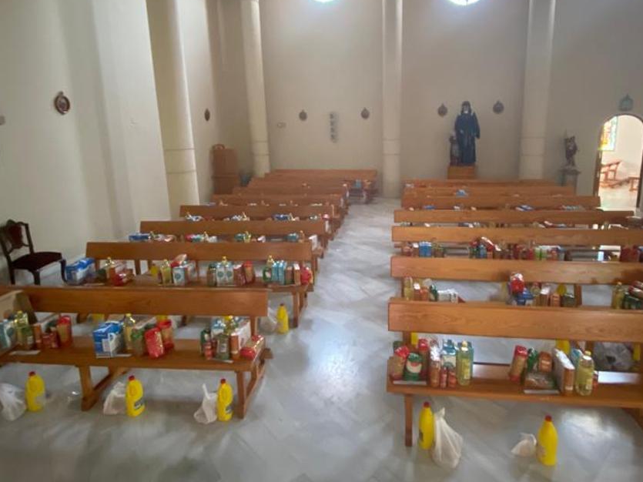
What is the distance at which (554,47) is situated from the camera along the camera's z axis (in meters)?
8.60

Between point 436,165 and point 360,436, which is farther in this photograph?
point 436,165

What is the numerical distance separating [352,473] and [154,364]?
1.57m

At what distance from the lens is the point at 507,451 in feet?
8.56

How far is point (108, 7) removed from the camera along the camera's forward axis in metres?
7.26

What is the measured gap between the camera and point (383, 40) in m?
9.78

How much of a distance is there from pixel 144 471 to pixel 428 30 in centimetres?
1063

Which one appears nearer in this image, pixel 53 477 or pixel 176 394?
pixel 53 477

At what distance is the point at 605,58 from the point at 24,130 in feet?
35.8

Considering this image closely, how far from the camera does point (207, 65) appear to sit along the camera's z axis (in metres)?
10.8

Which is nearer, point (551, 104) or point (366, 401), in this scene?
point (366, 401)

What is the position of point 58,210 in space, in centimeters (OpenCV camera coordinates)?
(-401, -51, 659)

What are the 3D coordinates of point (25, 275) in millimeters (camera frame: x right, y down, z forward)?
(-4147, 443, 6194)

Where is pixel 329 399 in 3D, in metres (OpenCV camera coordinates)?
(0.07, 1.17, 3.20)

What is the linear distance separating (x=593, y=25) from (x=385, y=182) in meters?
5.91

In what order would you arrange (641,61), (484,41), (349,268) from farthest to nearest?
(484,41)
(641,61)
(349,268)

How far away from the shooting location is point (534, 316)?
2.58 m

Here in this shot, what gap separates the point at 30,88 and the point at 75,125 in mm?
899

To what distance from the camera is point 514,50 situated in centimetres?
919

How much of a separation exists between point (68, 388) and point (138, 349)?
2.71ft

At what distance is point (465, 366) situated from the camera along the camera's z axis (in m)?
2.63

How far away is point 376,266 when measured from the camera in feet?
19.2

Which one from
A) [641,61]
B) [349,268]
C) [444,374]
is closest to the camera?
[444,374]
